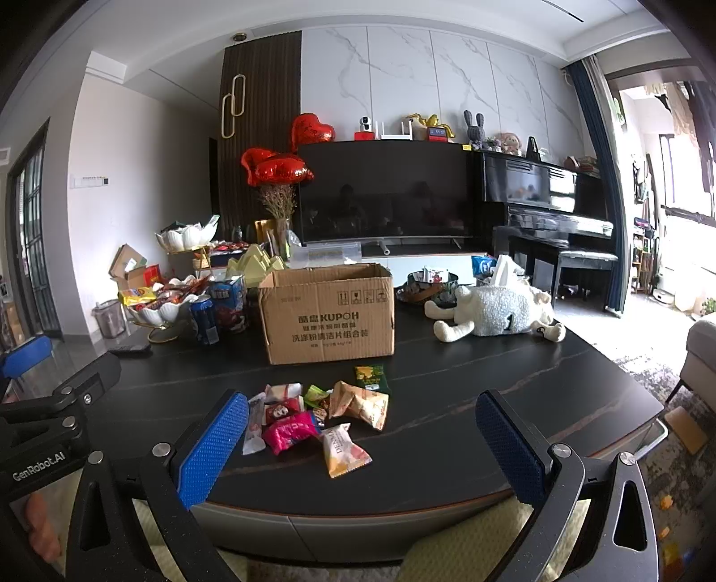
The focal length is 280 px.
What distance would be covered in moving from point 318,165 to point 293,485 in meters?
1.859

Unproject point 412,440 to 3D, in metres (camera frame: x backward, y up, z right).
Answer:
(-0.319, -0.168, 0.064)

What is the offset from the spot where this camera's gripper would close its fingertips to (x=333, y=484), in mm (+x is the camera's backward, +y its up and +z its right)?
(-130, -158, -33)

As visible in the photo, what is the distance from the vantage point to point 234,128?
1568 mm

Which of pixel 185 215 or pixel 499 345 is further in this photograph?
pixel 185 215

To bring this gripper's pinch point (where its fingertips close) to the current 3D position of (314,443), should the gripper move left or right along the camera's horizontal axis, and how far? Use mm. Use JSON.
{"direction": "left", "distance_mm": 62}

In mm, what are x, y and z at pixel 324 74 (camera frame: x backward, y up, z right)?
(-1527, 1780, -288)

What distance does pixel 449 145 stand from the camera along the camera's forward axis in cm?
164.1

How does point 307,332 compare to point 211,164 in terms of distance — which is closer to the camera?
point 307,332

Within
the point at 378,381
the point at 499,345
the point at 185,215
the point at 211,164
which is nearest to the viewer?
the point at 378,381

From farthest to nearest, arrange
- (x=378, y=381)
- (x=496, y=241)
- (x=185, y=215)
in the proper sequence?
(x=185, y=215) > (x=496, y=241) > (x=378, y=381)

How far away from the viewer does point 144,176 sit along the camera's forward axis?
1947mm

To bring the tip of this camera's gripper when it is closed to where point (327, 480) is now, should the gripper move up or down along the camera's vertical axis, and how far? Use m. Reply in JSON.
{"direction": "down", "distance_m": 0.157}

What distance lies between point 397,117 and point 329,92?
554mm

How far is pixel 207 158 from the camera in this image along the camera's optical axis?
10.258 feet

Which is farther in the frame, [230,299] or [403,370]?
[230,299]

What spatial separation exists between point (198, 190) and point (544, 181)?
13.011 ft

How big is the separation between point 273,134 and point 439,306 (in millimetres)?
1789

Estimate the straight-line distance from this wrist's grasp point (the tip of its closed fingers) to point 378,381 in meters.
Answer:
0.306

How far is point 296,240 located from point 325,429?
163.3cm

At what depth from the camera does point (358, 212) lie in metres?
1.827

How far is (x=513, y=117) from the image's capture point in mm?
1641

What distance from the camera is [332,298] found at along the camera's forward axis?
0.457 metres

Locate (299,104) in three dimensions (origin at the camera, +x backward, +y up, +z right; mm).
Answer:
(-1585, 1492, -461)

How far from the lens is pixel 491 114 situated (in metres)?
1.642

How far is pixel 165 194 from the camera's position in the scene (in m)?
2.364

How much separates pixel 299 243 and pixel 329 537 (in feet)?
5.879
